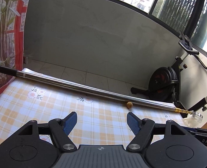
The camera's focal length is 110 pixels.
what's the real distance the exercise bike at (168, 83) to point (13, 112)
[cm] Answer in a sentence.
I get 137.4 cm.
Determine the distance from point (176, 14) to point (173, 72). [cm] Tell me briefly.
approx 103.7 cm
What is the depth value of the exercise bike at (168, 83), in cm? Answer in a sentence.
It's about 115.6 cm away.
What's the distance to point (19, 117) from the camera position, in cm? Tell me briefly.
25.6 cm, roughly.
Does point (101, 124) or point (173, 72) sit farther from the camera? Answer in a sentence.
That would be point (173, 72).
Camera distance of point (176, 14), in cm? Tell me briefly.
Somewhere near 123.5 cm.
